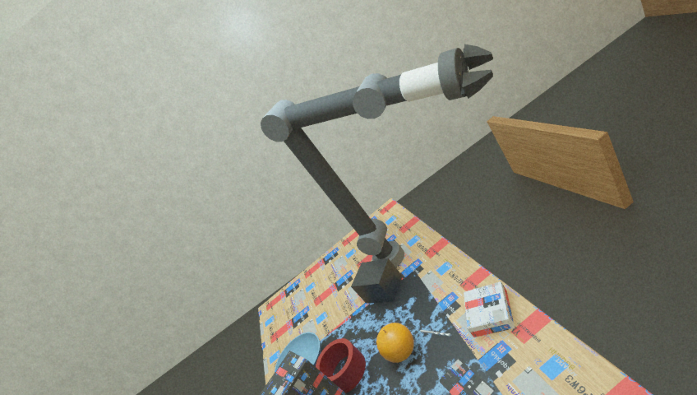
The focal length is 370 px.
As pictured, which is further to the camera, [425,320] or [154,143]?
[154,143]

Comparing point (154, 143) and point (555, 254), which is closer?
point (555, 254)

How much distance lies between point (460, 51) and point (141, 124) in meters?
2.540

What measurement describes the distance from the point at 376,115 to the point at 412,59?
2257mm

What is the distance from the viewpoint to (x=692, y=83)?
2.145 metres

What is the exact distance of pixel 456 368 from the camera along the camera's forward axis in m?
0.651

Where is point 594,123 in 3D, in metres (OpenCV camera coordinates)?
(1.586, -0.474, 2.391)

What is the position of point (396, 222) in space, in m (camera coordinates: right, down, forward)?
(0.145, 0.076, 1.120)

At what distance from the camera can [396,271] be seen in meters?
0.906

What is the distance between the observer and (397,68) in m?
2.766

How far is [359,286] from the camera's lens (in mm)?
883

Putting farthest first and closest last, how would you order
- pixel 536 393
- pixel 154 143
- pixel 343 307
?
pixel 154 143
pixel 343 307
pixel 536 393

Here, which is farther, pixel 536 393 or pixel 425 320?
pixel 425 320

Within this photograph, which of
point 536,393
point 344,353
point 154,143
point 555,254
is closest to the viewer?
point 536,393

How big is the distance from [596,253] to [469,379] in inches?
56.66

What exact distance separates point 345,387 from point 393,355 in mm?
132

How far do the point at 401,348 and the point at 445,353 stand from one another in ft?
0.263

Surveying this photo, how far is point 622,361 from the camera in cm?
133.8

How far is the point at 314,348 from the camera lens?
0.904 metres

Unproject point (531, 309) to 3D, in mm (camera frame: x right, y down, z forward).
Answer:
(322, 196, 652)

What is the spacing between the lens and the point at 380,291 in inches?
34.02

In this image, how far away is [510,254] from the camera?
200.7 centimetres

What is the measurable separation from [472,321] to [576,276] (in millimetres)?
1306
